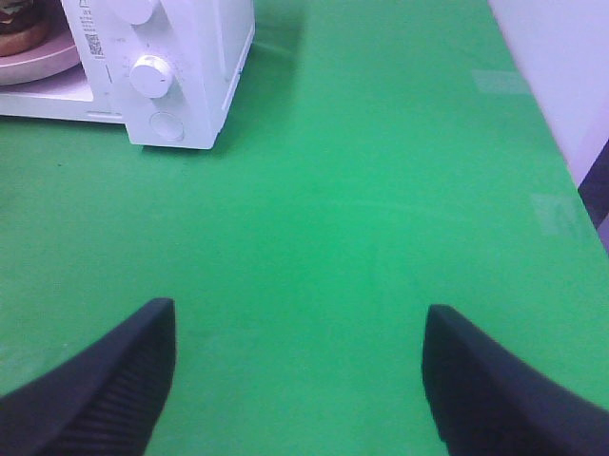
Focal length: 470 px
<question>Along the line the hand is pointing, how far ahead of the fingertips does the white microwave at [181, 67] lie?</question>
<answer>37 centimeters from the fingertips.</answer>
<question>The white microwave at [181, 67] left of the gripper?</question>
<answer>yes</answer>
